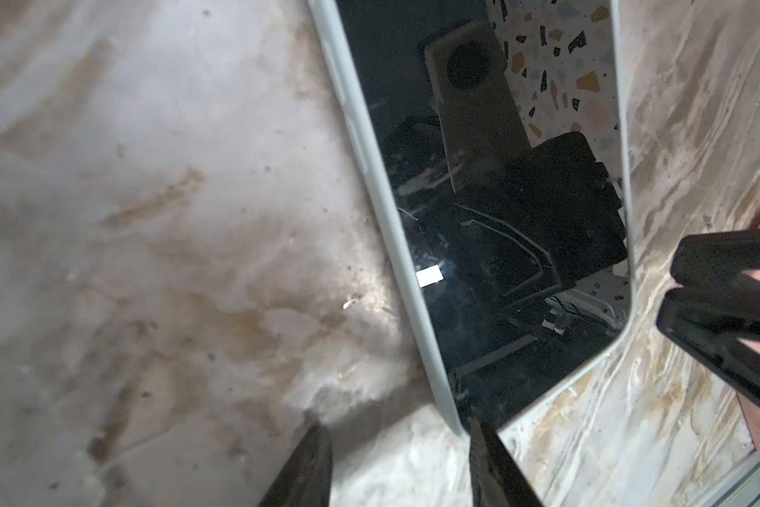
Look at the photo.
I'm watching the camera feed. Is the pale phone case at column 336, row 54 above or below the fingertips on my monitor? above
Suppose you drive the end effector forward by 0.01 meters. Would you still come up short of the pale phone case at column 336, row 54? yes
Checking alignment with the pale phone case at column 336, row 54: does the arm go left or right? left
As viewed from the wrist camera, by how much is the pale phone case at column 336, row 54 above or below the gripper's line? up 0.084 meters
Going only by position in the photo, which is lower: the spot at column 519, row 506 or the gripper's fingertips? the spot at column 519, row 506
